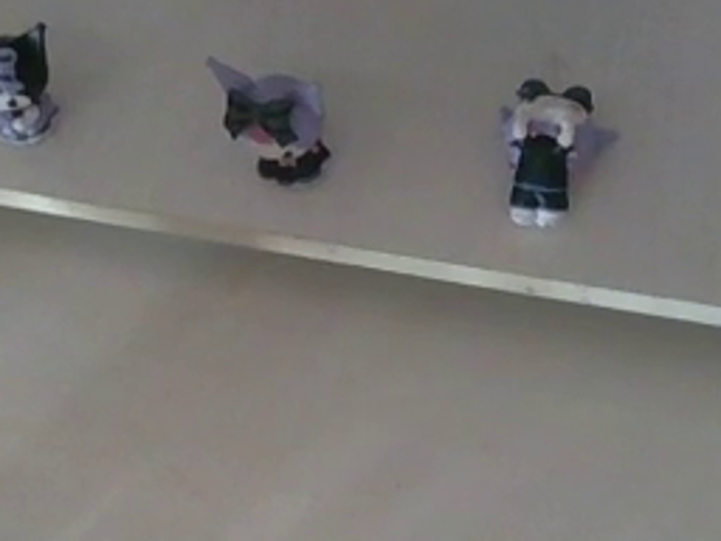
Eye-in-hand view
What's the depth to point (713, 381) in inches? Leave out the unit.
19.1
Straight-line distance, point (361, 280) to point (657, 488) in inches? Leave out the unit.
6.3
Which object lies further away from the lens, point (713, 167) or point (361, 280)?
point (361, 280)
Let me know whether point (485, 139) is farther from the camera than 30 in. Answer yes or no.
No.
